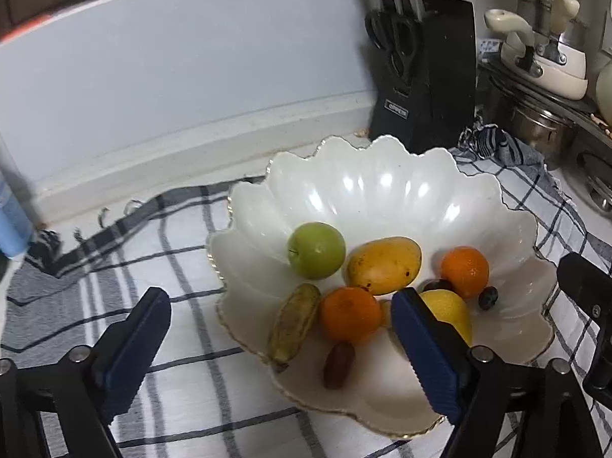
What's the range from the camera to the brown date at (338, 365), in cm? About 18.3 cm.
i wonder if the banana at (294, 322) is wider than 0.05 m No.
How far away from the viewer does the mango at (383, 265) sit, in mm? About 232 mm.
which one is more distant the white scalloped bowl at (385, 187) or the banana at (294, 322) The white scalloped bowl.
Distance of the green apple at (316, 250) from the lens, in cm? About 24.2 cm.
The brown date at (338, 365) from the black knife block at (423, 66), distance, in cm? About 32.7 cm.
